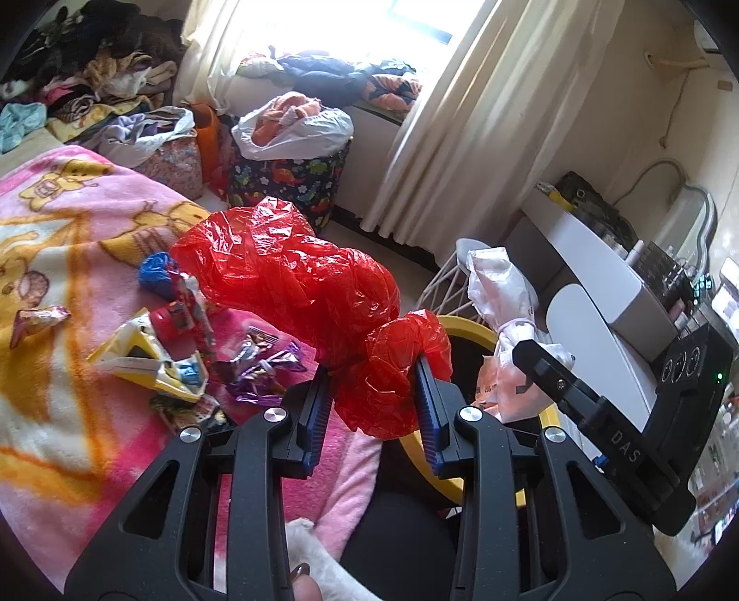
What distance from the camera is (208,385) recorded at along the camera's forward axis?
0.658ft

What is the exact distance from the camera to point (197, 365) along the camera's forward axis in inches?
7.34

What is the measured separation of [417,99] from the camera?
1039mm

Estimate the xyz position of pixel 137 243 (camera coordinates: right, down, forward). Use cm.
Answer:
(-27.2, -5.9, 24.7)

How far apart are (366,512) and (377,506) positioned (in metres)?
0.013

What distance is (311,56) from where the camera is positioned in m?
1.154

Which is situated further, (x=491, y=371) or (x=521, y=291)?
(x=521, y=291)

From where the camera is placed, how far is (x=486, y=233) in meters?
1.336

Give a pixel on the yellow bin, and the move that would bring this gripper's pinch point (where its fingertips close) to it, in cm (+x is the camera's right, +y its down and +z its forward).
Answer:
(467,324), offset (14.3, 1.0, 26.9)

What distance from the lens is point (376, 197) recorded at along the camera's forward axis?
1301mm

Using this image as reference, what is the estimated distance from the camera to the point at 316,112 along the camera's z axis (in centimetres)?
97.6

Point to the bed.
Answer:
[56, 287]

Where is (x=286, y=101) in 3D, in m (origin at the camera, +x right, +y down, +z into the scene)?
(-0.342, -0.790, 0.935)

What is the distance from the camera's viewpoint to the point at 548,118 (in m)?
0.928

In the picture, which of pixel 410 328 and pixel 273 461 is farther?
pixel 410 328

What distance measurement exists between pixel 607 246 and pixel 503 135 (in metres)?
0.746

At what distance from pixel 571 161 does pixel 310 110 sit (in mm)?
1273

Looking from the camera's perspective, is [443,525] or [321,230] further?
[321,230]

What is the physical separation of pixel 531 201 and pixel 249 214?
1419 mm
